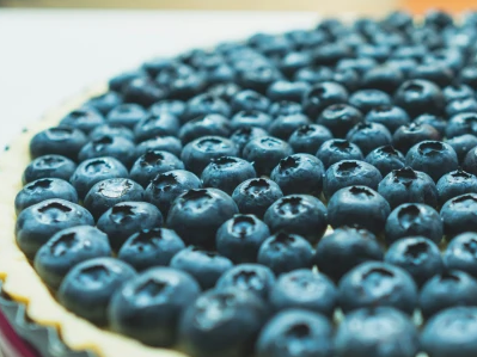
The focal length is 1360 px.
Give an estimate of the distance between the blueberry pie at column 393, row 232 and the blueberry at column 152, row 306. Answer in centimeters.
About 6.4 centimeters.
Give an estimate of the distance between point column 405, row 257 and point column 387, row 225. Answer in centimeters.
About 2.0 centimeters.
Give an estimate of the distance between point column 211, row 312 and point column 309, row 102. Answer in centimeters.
About 13.3 centimeters.
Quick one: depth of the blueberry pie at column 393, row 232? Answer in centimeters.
About 33.7 centimeters.
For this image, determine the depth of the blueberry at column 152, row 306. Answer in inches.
About 12.0 inches.
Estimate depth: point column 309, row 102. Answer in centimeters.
About 42.1 centimeters.
